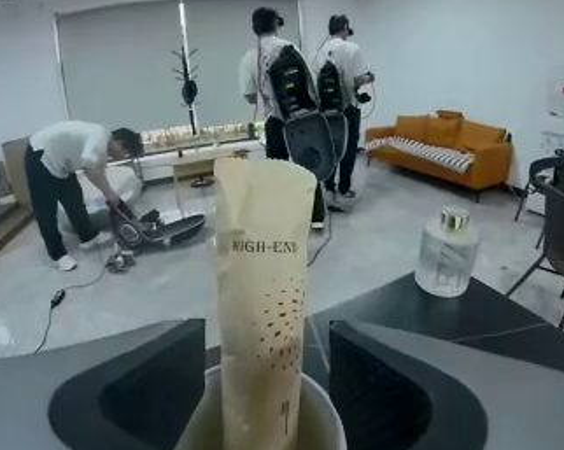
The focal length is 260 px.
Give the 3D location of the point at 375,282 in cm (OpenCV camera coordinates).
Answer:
(53.0, 33.4, 146.8)

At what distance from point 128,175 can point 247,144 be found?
68.79 inches

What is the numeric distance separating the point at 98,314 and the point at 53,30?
11.591 ft

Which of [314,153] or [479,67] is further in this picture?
[479,67]

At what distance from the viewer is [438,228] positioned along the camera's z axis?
0.947 ft

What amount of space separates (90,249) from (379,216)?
243.8cm

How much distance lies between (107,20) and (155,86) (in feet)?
3.613

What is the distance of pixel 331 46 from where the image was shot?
1.794 m

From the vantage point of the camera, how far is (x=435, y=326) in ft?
0.867

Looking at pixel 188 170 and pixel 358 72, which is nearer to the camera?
pixel 358 72

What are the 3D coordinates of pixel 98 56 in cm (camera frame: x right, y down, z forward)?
(-235.0, -210.1, 253.0)

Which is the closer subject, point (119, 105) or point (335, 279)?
point (335, 279)

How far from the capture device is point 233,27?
292.8cm

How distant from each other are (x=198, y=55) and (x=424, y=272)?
374.0 cm

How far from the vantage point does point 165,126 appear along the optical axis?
326.3cm

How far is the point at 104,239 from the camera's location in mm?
2045

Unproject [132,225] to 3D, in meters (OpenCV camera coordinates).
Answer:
(-1.095, 0.019, 1.780)

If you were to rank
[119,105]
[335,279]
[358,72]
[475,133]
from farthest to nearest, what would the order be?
[119,105], [475,133], [358,72], [335,279]

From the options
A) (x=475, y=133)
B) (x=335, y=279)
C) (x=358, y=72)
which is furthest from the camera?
(x=475, y=133)

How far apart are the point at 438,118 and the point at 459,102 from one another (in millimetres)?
302

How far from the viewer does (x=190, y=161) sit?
2661 mm

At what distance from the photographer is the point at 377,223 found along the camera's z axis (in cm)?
206.8

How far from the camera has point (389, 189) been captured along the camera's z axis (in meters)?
2.651
